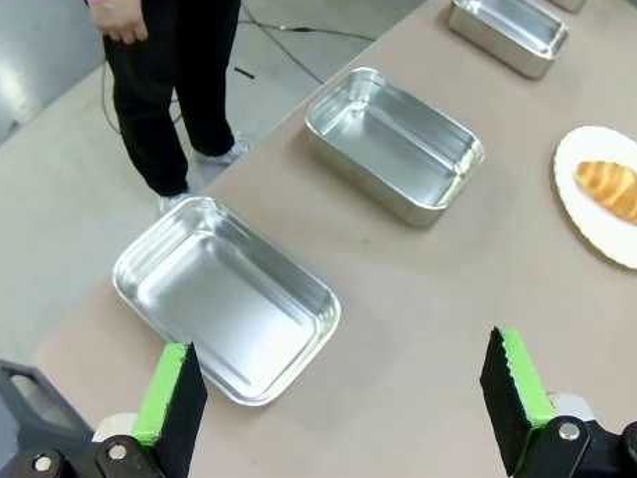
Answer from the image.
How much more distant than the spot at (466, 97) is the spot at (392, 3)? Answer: 1.465 m
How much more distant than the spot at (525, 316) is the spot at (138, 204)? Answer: 1.010 m
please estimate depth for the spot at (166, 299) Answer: 0.471 m
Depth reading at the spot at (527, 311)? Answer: 0.516 m
